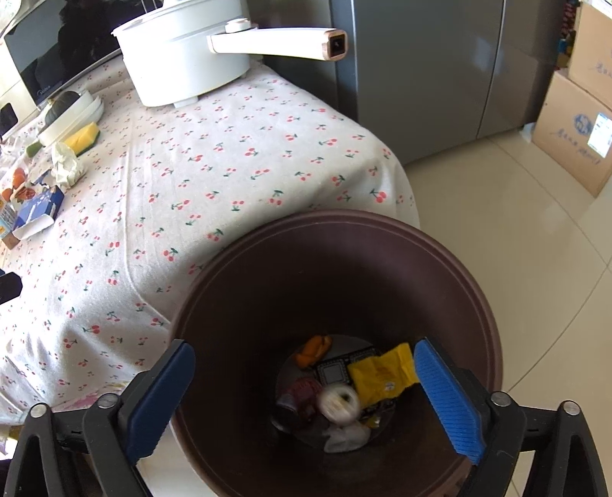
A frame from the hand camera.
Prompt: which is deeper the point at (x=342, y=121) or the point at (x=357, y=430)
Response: Looks like the point at (x=357, y=430).

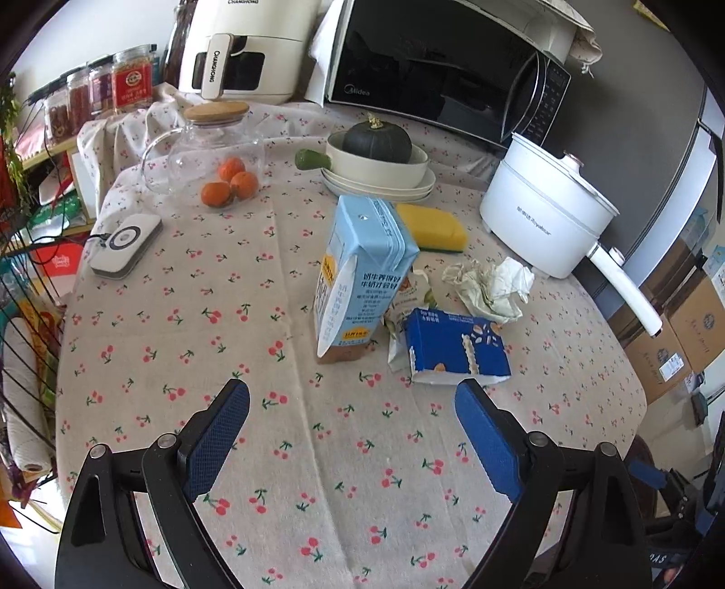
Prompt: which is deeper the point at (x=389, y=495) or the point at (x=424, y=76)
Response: Looks like the point at (x=424, y=76).

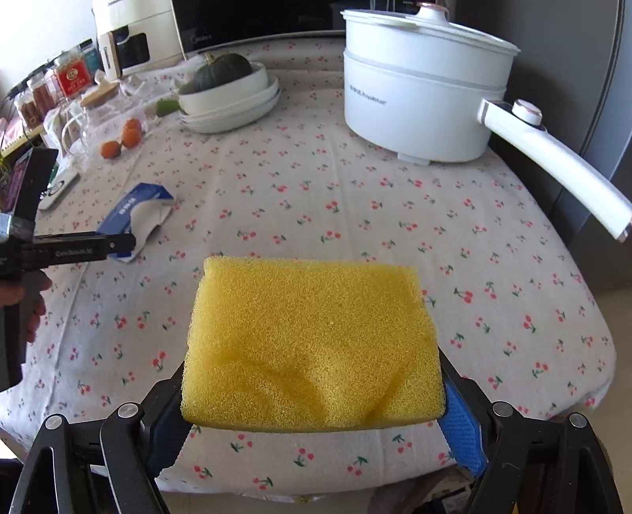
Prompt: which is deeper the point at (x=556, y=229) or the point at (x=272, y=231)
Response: Looks like the point at (x=556, y=229).

